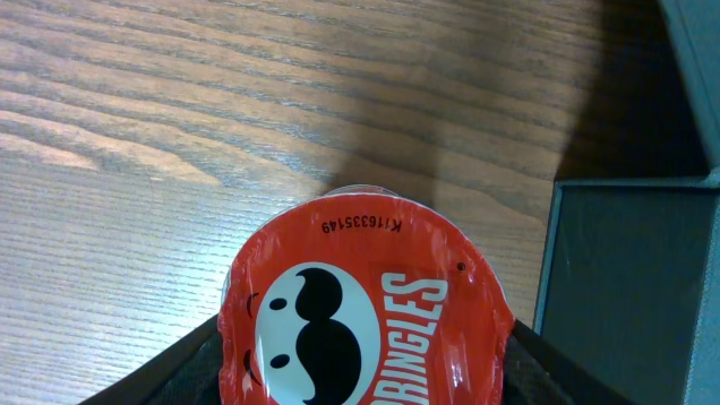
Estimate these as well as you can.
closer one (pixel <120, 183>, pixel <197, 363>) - pixel <197, 363>
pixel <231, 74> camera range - 0.175 m
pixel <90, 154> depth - 0.178 m
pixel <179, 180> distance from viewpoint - 0.179 m
